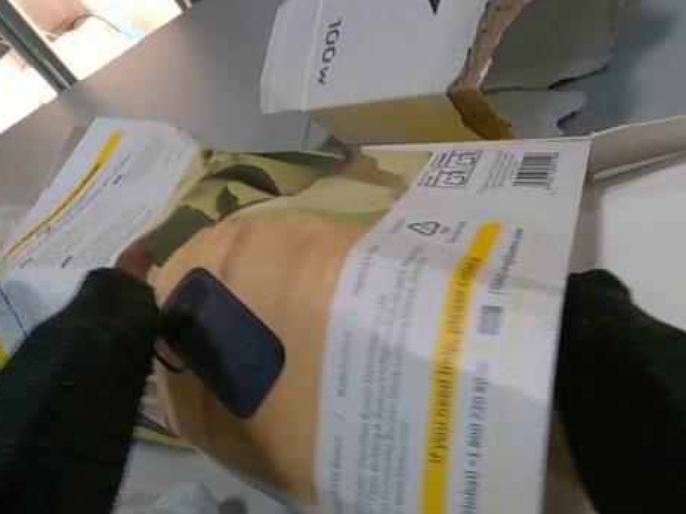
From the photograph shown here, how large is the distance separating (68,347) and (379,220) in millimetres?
56

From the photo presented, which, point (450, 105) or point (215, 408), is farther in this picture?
point (450, 105)

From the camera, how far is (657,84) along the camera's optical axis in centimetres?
16.5

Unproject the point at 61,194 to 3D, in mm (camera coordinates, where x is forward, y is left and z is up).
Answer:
(180, 88, 19)

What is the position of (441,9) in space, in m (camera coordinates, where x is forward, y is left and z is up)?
(0.152, -0.025, 0.063)

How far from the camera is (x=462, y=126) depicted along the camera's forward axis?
16.1 cm

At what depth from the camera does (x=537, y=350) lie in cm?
7.8

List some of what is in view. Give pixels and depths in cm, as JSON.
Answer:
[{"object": "torn white box", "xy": [429, 12], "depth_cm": 15.3}, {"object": "yellow-and-white carton", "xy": [429, 331], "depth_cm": 8.4}]

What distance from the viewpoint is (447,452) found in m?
0.08

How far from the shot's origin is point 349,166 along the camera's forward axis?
133 mm

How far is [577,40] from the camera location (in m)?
0.19

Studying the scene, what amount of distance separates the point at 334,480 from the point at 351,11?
0.443 ft

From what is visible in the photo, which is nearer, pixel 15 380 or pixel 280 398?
pixel 15 380

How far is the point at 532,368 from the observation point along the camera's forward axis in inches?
3.04

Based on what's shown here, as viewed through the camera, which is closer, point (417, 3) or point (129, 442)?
point (129, 442)

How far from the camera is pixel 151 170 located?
166 millimetres

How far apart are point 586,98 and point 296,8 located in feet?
0.32

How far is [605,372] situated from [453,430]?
0.02m
